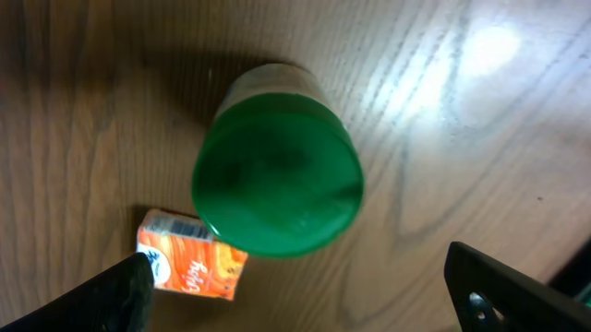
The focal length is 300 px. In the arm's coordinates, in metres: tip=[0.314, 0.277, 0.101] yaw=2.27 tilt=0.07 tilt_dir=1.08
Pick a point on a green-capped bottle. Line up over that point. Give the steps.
Green-capped bottle: pixel (276, 180)
Spot straight below the gripper: (291, 230)
Gap right in the picture ~ -0.005 m
Gap up in the picture ~ 0.021 m
Picture right, in the arm's axes = (cos(yaw), sin(yaw)) = (cos(2.27), sin(2.27)) = (-0.644, 0.765)
Picture up, in the arm's axes = (-sin(yaw), cos(yaw)) = (-0.765, -0.644)
Move = gap right * picture right + gap up * picture up = -0.005 * (-0.644, 0.765) + 0.021 * (-0.765, -0.644) = (-0.013, -0.017) m
New position = tip + move = (0.314, 0.277) + (-0.013, -0.017) = (0.301, 0.260) m
Distance to move = sqrt((-0.013)**2 + (-0.017)**2) = 0.021 m
Already lined up (within 0.02 m)? 0.021 >= 0.02, so no
